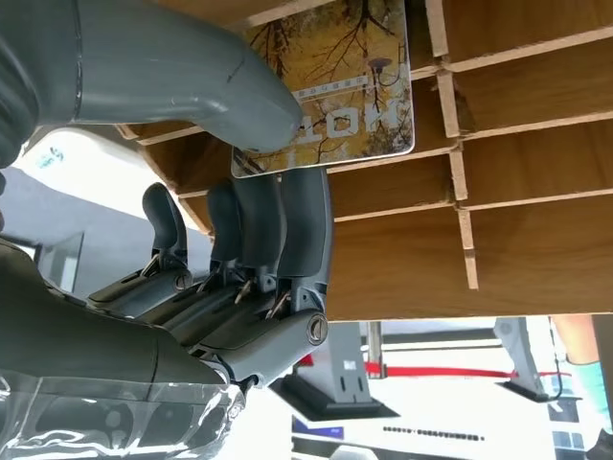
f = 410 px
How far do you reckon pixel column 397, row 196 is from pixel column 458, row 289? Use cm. Looks like 6.2 cm.
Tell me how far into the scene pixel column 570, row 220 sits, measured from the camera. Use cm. The camera is 18.2 cm from pixel column 570, row 220.
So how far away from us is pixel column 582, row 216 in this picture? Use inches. That's 7.1 in.
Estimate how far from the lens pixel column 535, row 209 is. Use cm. About 18.8 cm from the camera.
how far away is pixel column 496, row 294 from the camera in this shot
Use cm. I'd estimate 18.5 cm.
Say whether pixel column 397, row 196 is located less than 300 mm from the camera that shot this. Yes
